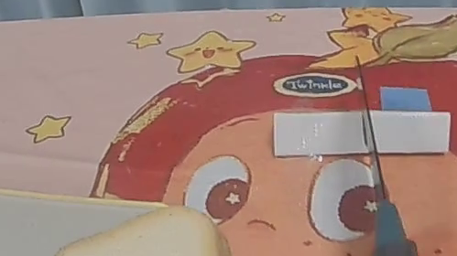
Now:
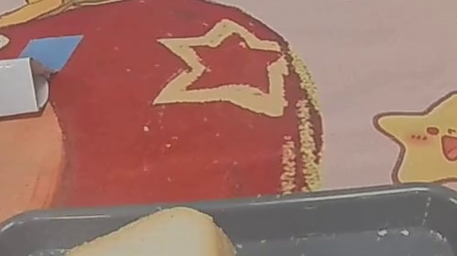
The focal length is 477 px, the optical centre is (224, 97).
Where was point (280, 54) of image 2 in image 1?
out of view
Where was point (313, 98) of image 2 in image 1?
out of view
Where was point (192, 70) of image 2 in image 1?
out of view
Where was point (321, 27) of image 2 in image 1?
out of view
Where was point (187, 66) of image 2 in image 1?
out of view
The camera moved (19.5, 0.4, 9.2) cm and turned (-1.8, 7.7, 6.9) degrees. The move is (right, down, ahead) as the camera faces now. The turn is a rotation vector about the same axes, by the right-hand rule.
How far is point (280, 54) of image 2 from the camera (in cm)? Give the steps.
In image 1: out of view, so can't triangulate
Depth by eye ≈ 23.9 cm
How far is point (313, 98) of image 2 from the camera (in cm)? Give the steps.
In image 1: out of view, so can't triangulate
Depth by eye ≈ 20.5 cm
